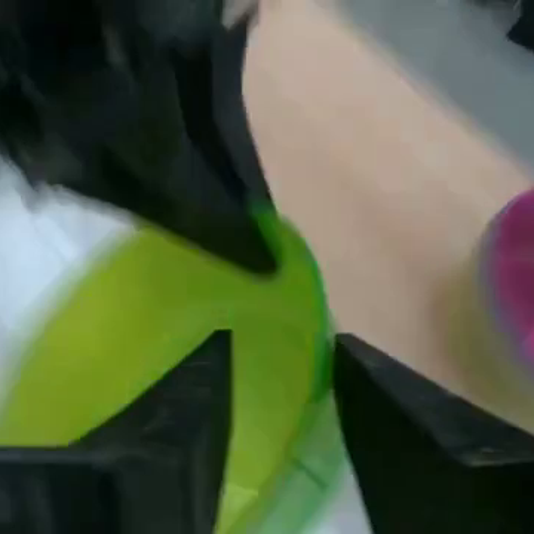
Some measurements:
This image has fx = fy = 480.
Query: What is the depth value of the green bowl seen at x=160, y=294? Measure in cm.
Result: about 18.0 centimeters
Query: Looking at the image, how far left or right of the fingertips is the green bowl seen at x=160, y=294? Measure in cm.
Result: left by 3.9 centimeters
